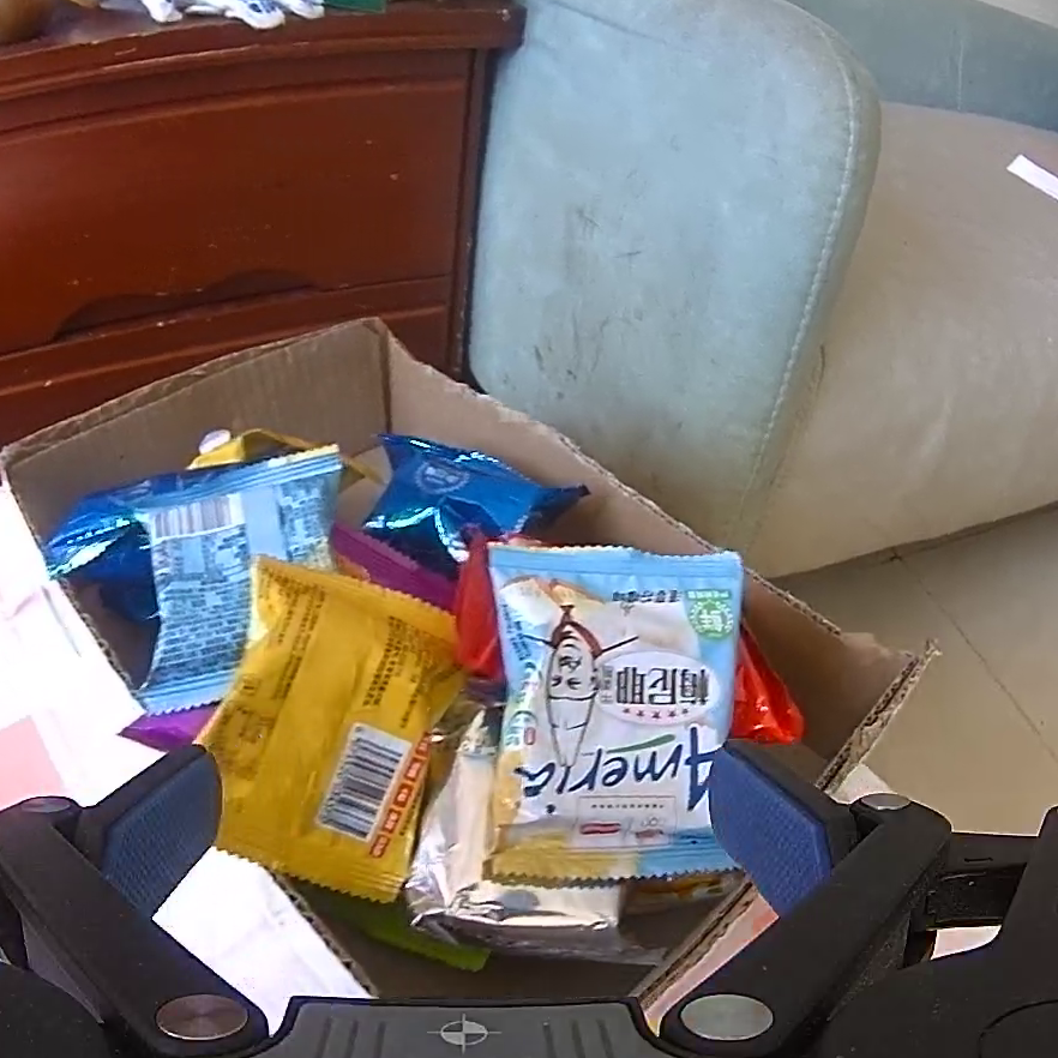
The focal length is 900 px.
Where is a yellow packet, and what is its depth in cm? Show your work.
Position in the image: (335, 732)
Opposite edges: (289, 877), (379, 588)
Span in the image = √((379 − 289)² + (877 − 588)²) = 303 px
True span ≈ 8.1 cm
Depth = focal length × true span ÷ span in the image = 900 × 8.1 ÷ 303 = 24.1 cm
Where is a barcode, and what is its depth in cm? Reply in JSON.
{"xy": [198, 520], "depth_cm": 26.5}
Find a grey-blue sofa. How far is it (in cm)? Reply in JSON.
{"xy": [887, 288], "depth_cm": 52.6}
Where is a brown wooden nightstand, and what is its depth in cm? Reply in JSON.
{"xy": [155, 192], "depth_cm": 55.1}
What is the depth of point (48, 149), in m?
0.494
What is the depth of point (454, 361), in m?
0.763
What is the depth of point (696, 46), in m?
0.402
